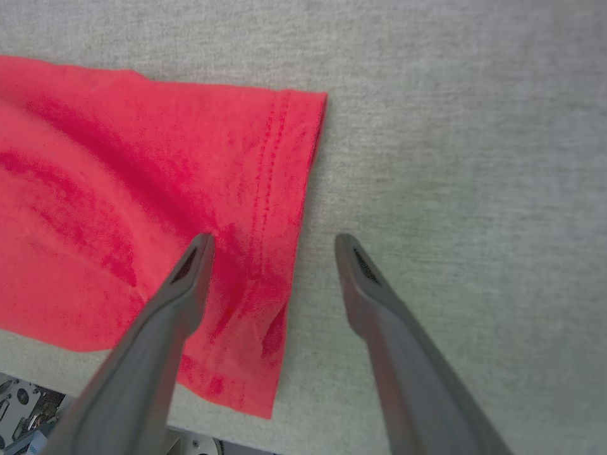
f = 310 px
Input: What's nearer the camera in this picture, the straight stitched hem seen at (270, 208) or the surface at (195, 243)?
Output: surface at (195, 243)
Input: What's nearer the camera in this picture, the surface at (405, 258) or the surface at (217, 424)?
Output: surface at (405, 258)
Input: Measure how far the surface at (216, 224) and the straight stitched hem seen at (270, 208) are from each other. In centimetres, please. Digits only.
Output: 2.5
